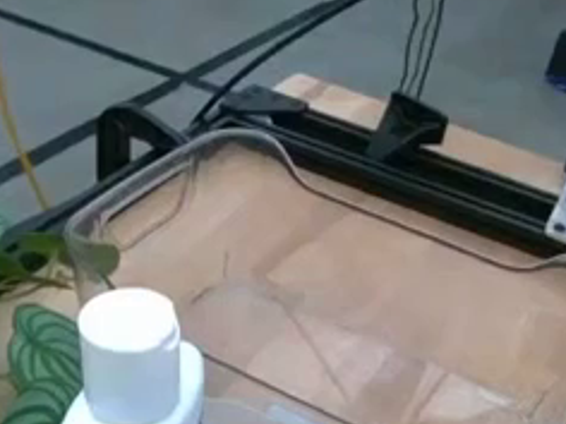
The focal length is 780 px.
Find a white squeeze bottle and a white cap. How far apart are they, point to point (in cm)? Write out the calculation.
White squeeze bottle: pixel (133, 413), depth ≈ 21.0 cm
White cap: pixel (128, 319), depth ≈ 20.6 cm
Gap across the image ≈ 2.5 cm
Depth gap = 21.0 - 20.6 = 0.4 cm
Distance = √(gap across the image² + depth gap²) = √(2.5² + 0.4²) = 2.5 cm
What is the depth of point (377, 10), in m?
3.682
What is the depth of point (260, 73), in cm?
303.3
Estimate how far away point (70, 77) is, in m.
2.715
